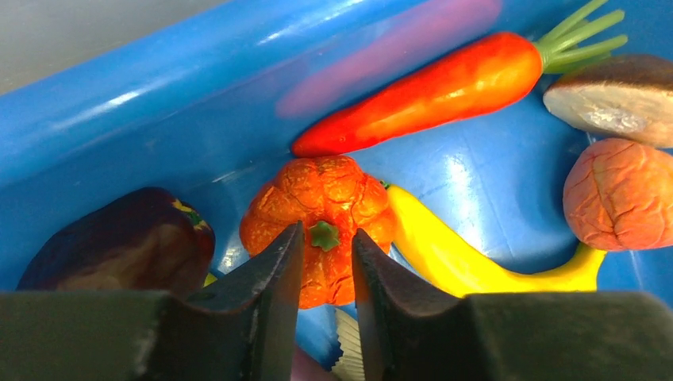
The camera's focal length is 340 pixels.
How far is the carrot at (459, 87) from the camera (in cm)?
18.3
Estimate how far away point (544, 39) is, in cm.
18.9
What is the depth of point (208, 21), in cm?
7.8
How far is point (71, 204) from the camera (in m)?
0.12
